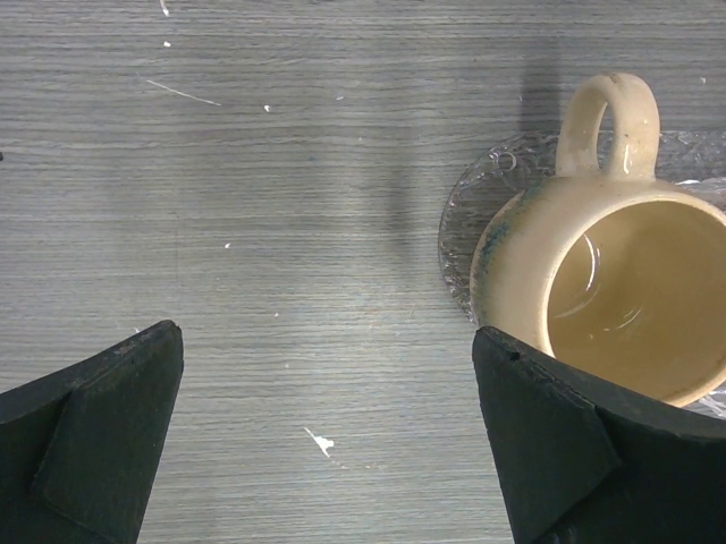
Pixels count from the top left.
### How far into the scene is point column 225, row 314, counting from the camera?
26.4 cm

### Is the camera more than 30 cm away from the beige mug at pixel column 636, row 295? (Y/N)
N

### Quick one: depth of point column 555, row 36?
25.1 cm

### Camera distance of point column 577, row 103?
20.8 cm

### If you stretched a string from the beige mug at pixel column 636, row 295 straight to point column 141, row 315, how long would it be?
25.3 cm

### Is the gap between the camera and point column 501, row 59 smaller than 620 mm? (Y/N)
Y

